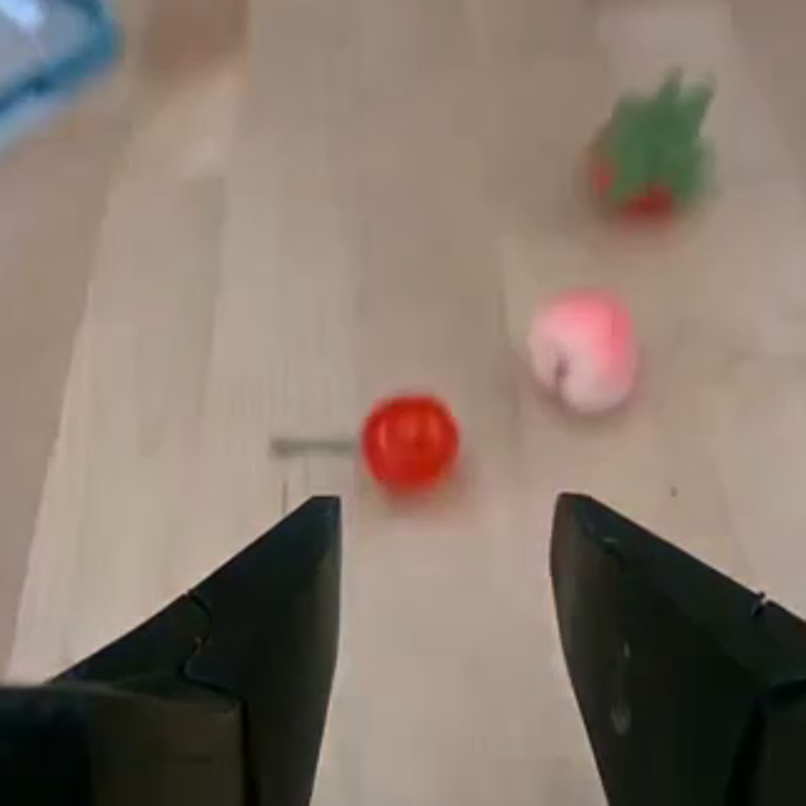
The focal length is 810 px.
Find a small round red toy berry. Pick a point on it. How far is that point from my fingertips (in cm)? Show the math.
Where the fingertips would meet: pixel (454, 537), depth: about 11.0 cm
Small round red toy berry: pixel (407, 432), depth: about 20.4 cm
Ahead = object depth - fingertip depth = 20.4 - 11.0 = 9.4 cm
Right of the fingertips: about -0.3 cm
Down from the fingertips: about -1.0 cm
Total distance = sqrt(ahead^2 + right^2 + down^2) = sqrt(9.4^2 + (-0.3)^2 + (-1.0)^2) = 9.5 cm
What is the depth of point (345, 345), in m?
0.247
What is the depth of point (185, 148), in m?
0.308
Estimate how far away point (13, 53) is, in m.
0.350
